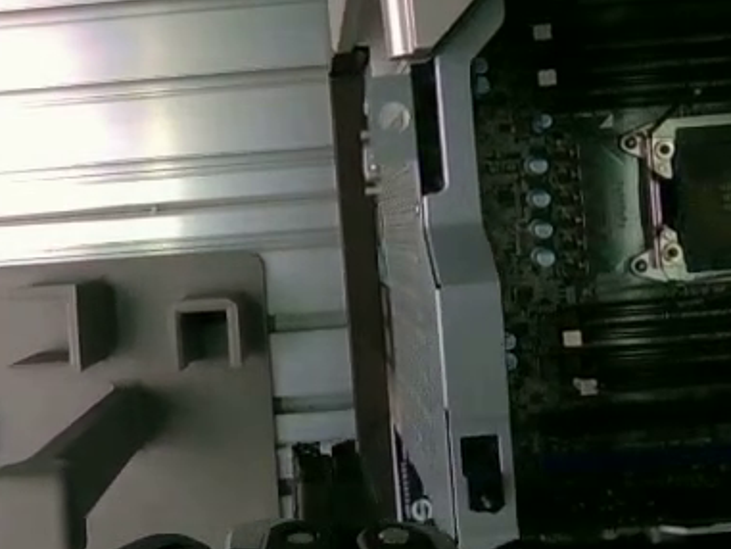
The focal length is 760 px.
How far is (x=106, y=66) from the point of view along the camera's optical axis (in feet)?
1.160

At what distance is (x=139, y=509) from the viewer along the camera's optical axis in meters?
0.361

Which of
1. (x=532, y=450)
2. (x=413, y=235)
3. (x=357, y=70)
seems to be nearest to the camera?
(x=413, y=235)

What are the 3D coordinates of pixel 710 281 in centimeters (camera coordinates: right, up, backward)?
(15.5, -0.2, -36.1)

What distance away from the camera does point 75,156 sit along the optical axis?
13.98 inches

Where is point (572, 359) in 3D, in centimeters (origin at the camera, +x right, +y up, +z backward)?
(9.0, -3.7, -34.9)

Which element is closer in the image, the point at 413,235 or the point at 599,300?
the point at 413,235

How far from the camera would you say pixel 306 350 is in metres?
0.368

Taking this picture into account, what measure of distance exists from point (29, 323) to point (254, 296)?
10.9 cm

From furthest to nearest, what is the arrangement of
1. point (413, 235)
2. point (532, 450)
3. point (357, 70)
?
point (532, 450), point (357, 70), point (413, 235)

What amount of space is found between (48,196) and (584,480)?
0.911 ft

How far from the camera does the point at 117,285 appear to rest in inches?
13.99

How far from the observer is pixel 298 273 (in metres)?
0.366

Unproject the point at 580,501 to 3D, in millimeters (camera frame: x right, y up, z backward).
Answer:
(84, -90, -317)

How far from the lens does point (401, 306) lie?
0.917 feet

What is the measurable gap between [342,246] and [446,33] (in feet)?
0.525

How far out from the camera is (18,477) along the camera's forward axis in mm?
221

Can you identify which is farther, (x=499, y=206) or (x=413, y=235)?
(x=499, y=206)

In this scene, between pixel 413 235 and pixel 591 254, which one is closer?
pixel 413 235

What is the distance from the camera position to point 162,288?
356 mm

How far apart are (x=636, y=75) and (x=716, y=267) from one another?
94 mm

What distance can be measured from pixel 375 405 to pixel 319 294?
58 millimetres

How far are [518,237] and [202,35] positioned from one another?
177mm
